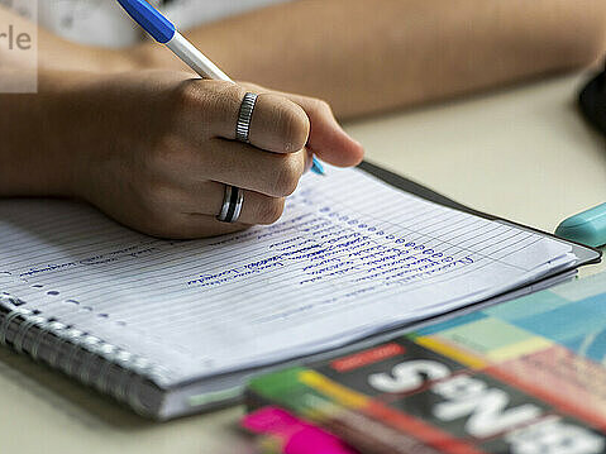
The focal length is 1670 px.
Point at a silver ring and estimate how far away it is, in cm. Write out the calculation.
Position in the image: (246, 116)
Opposite edges: (241, 141), (251, 92)
Size in pixels = √((251 − 241)² + (141 − 92)²) = 50 px
True size ≈ 2.0 cm
Distance from the camera = focal length × true size / size in pixels = 1670 × 2.0 / 50 = 66.8 cm
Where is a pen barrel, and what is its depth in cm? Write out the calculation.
Position in the image: (195, 58)
Opposite edges: (171, 39), (230, 81)
Size in pixels = √((230 − 171)² + (81 − 39)²) = 72 px
True size ≈ 3.1 cm
Distance from the camera = focal length × true size / size in pixels = 1670 × 3.1 / 72 = 71.9 cm
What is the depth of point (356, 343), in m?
0.604
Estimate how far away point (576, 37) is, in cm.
95.3
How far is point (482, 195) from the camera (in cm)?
76.6
